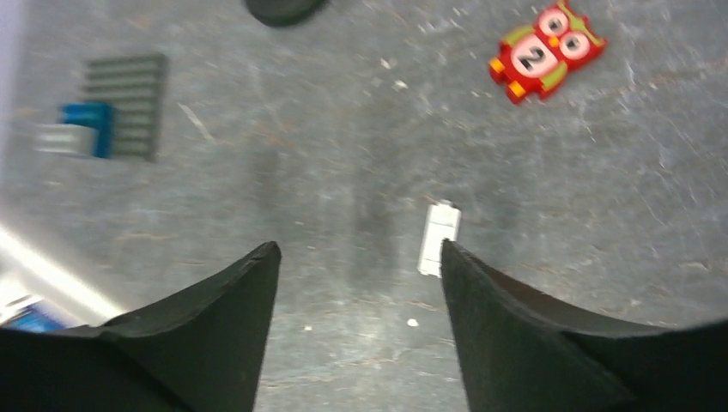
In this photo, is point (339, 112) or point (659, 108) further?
point (339, 112)

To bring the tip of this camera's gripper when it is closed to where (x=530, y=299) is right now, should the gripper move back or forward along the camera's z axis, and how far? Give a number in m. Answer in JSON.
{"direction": "back", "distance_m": 0.062}

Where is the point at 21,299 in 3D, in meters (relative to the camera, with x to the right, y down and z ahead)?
(-0.127, 0.035, 0.137)

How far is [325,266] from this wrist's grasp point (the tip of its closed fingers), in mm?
193

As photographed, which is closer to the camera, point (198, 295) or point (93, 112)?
point (198, 295)

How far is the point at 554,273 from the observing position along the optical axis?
27.0cm

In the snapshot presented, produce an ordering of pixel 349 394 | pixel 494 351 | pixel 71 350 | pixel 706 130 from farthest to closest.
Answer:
pixel 349 394 > pixel 706 130 > pixel 494 351 > pixel 71 350

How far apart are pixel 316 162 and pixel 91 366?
30.6 cm

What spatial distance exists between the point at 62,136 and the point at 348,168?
337mm

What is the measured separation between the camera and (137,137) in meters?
0.43

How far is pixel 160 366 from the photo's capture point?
0.06 metres

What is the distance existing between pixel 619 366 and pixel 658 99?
28.5 centimetres

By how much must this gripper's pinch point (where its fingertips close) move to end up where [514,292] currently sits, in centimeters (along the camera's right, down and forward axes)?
(3.9, 0.4, -5.8)

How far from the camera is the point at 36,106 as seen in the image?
518 millimetres

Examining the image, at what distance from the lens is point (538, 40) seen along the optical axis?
0.27m

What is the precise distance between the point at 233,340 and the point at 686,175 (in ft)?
0.98

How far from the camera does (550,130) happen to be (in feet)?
0.91

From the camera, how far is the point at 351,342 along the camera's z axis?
1.057 ft

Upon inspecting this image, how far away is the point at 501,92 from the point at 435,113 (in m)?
0.05

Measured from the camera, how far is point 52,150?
41.8 cm

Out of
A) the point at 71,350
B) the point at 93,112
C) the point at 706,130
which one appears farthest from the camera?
the point at 93,112

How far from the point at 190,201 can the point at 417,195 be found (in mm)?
250

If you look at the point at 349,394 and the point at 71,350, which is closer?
the point at 71,350

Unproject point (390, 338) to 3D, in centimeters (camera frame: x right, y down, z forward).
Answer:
(2.3, 11.1, 31.0)

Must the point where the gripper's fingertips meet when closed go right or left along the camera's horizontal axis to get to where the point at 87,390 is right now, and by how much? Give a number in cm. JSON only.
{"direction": "left", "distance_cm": 3.6}

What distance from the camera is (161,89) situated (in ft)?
1.41

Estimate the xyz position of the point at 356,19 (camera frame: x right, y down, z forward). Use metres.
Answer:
(-0.005, -0.175, 0.345)
